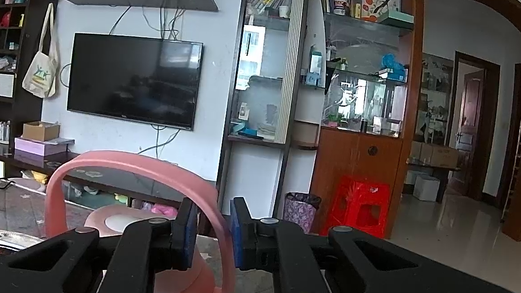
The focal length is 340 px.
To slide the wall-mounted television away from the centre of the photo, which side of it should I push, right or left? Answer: Right
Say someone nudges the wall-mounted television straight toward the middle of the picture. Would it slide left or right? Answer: Right
